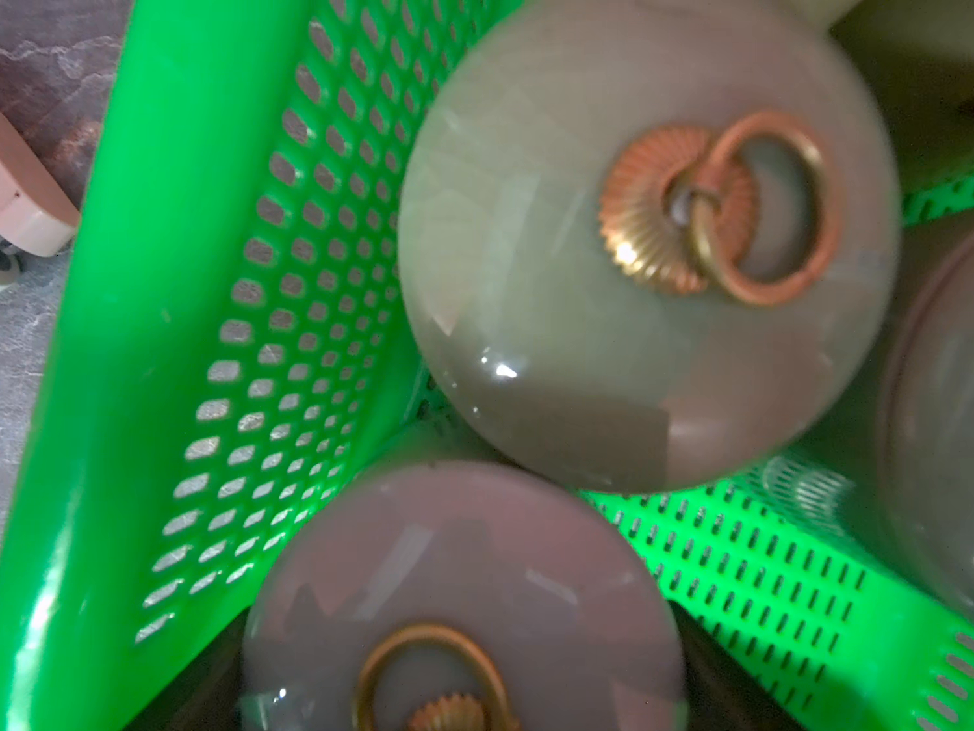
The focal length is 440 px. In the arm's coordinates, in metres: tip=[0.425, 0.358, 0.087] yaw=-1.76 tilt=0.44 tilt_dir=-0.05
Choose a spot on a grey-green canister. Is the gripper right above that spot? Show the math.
Grey-green canister: pixel (613, 270)
Where the gripper would land: (455, 633)
Gap right in the picture ≈ 0.026 m
Gap up in the picture ≈ 0.068 m
Picture right, in the arm's axes = (cos(yaw), sin(yaw)) = (cos(-1.76), sin(-1.76)) = (-0.188, -0.982)
Picture up, in the arm's axes = (-sin(yaw), cos(yaw)) = (0.982, -0.188)
Move = gap right * picture right + gap up * picture up = 0.026 * (-0.188, -0.982) + 0.068 * (0.982, -0.188) = (0.062, -0.038) m
Target = tip + move = (0.425, 0.358) + (0.062, -0.038) = (0.487, 0.320) m
Length of the move = sqrt(0.062^2 + (-0.038)^2) = 0.073 m
Lined up (within 0.02 m)? 0.073 >= 0.02, so no
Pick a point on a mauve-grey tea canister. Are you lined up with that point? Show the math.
Mauve-grey tea canister: pixel (459, 575)
Where the gripper would land: (455, 633)
Gap right in the picture ≈ 0.003 m
Gap up in the picture ≈ 0.024 m
Picture right, in the arm's axes = (cos(yaw), sin(yaw)) = (cos(-1.76), sin(-1.76)) = (-0.188, -0.982)
Picture up, in the arm's axes = (-sin(yaw), cos(yaw)) = (0.982, -0.188)
Move = gap right * picture right + gap up * picture up = 0.003 * (-0.188, -0.982) + 0.024 * (0.982, -0.188) = (0.023, -0.007) m
Target = tip + move = (0.425, 0.358) + (0.023, -0.007) = (0.448, 0.351) m
Length of the move = sqrt(0.023^2 + (-0.007)^2) = 0.024 m
Lined up (within 0.02 m)? 0.024 >= 0.02, so no
